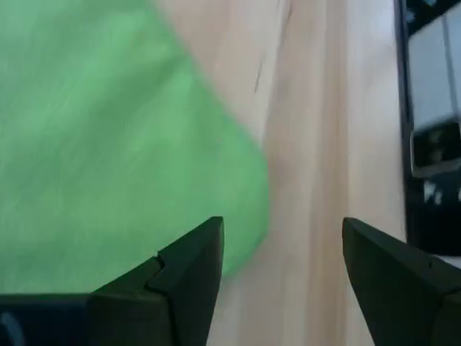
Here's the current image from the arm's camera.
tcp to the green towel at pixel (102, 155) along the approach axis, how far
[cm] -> 5.5 cm
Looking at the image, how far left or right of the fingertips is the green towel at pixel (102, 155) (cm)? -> 8.8 cm to the left
